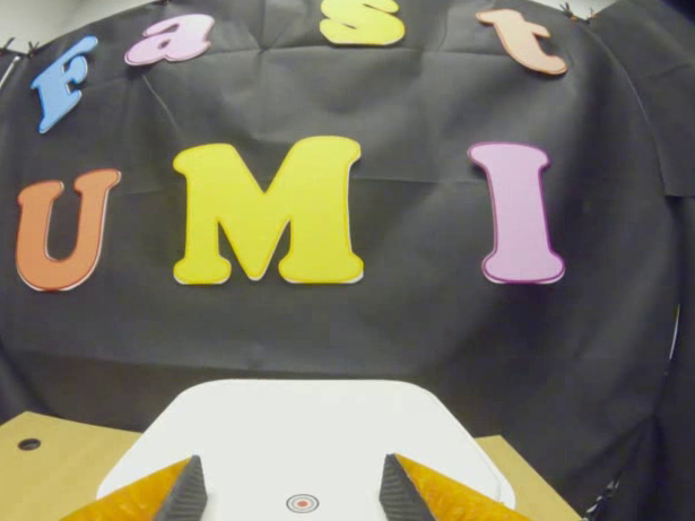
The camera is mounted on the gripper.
How far is point (455, 259) from where the picture was taken? Round it.
=> 62 cm.
For this image, determine the depth of point (448, 175). Round it.
=> It's 63 cm away.
Let me know the depth of point (401, 479). Round it.
=> Approximately 12 cm.
Please tell me whether point (49, 498) or point (133, 503) is farther from the camera.
=> Point (49, 498), by depth.
Given 29 cm, is point (413, 367) nearer the camera than that? True or false?
=> false
Quick check: how far is point (401, 479) from point (133, 503)? Round it.
=> Around 11 cm.
So is point (440, 309) further from the camera than 43 cm, would you say? True or false?
=> true
